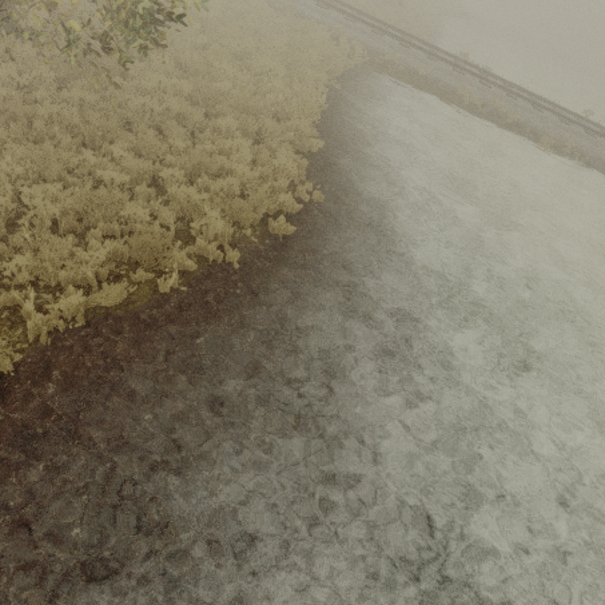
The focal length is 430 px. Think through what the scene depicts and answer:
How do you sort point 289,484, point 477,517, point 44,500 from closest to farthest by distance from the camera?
point 44,500 < point 289,484 < point 477,517

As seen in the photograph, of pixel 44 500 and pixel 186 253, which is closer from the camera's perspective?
pixel 44 500

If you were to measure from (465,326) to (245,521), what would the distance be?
5418mm

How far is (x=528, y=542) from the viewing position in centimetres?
603

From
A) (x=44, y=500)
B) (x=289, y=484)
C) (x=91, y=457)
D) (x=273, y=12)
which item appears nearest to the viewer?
(x=44, y=500)

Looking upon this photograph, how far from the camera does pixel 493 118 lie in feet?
56.9

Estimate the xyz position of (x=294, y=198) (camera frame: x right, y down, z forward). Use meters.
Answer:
(-0.16, -2.32, 9.27)

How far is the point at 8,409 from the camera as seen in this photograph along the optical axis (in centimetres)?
521

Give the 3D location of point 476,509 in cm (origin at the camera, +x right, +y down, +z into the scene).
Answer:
(245, 286, 611)

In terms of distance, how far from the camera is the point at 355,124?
12.8 m

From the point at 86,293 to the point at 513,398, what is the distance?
282 inches

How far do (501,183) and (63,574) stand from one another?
47.9 ft

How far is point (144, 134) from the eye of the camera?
887 centimetres

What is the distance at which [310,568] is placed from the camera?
5.12m

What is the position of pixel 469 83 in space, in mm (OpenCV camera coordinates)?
(7669, -10070, 17992)

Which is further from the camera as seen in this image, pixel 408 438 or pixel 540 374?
pixel 540 374

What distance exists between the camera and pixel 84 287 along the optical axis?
6.41 meters

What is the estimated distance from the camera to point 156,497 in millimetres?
5109

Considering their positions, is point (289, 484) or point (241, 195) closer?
point (289, 484)

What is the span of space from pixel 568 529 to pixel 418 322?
3.82 m

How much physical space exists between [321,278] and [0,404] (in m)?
4.83

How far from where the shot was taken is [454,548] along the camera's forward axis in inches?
224
